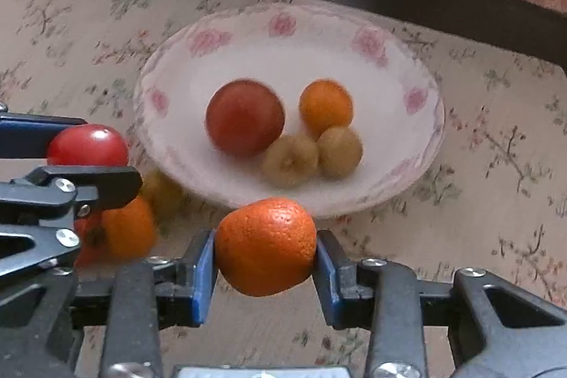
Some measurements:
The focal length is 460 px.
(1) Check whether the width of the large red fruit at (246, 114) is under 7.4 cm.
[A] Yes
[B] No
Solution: [A] Yes
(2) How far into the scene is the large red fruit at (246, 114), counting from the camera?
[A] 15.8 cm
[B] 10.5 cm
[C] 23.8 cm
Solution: [C] 23.8 cm
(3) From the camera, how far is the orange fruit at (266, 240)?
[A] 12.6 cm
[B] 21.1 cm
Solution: [A] 12.6 cm
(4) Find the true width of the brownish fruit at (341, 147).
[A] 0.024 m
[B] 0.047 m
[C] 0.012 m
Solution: [A] 0.024 m
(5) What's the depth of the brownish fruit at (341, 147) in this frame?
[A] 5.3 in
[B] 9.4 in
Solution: [B] 9.4 in
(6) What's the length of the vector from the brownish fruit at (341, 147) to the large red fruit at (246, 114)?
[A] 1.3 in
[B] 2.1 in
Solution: [B] 2.1 in
